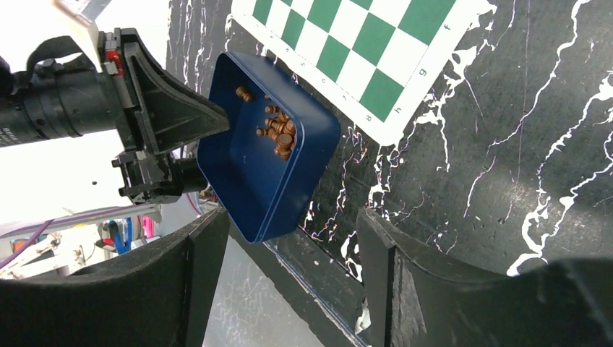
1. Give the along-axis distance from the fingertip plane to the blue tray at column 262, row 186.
7.9 in.
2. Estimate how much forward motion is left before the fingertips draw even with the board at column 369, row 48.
7.9 in.
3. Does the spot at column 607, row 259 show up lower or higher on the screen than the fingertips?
Lower.
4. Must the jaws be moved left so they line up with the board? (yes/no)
No.
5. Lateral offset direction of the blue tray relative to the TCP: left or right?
Left.
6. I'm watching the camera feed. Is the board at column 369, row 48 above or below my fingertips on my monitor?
Above.
